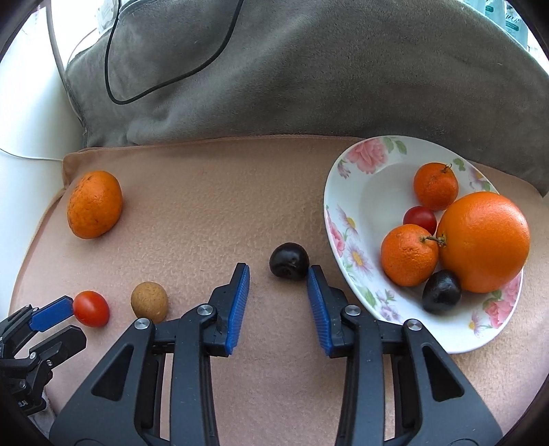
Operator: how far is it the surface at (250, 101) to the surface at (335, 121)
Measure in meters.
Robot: 0.077
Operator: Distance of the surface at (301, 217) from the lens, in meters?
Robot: 0.154
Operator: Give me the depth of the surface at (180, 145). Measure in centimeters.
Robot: 22.7
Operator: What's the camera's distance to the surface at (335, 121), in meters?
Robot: 0.171
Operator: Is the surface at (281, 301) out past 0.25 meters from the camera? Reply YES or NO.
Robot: NO
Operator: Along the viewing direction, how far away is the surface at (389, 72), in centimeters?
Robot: 12.1
